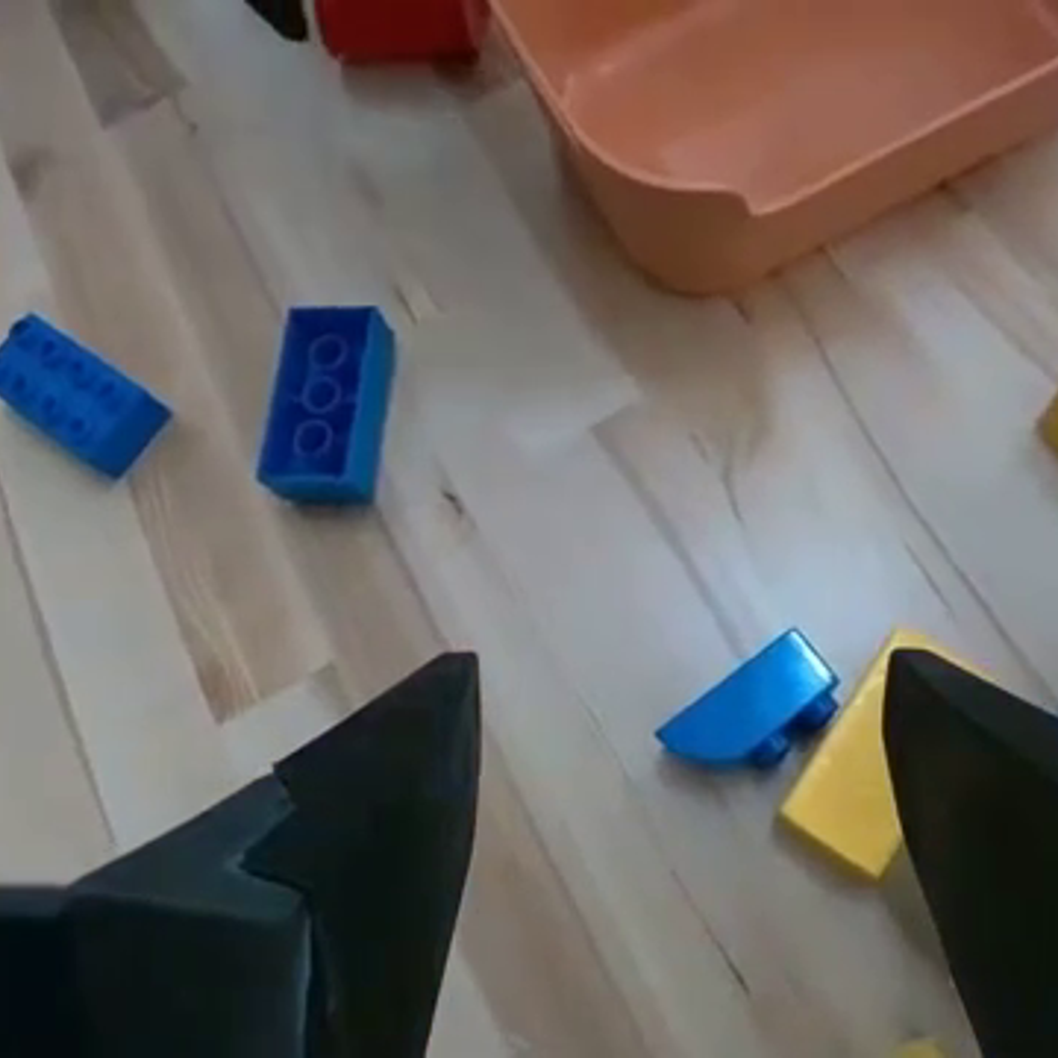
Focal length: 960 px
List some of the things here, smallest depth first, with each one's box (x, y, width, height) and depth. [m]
1. yellow toy block: [779, 629, 197, 250], 0.245 m
2. blue curved toy block: [655, 629, 183, 138], 0.254 m
3. blue toy brick: [256, 309, 141, 196], 0.324 m

